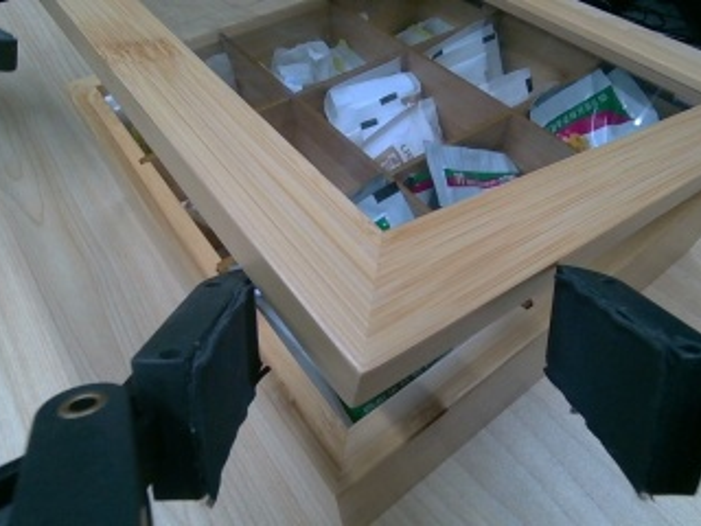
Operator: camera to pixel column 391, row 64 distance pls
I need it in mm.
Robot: It's roughly 237 mm from the lens.
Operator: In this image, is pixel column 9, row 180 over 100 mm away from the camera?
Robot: yes
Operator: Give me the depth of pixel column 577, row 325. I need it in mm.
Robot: The depth is 84 mm.
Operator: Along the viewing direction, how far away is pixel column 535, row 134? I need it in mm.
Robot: Approximately 199 mm.
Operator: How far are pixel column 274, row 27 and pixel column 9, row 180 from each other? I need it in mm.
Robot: Around 192 mm, point to point.
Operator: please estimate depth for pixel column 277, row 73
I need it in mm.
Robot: Somewhere near 255 mm.
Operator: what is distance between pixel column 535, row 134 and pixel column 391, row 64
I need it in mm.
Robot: That's roughly 83 mm.
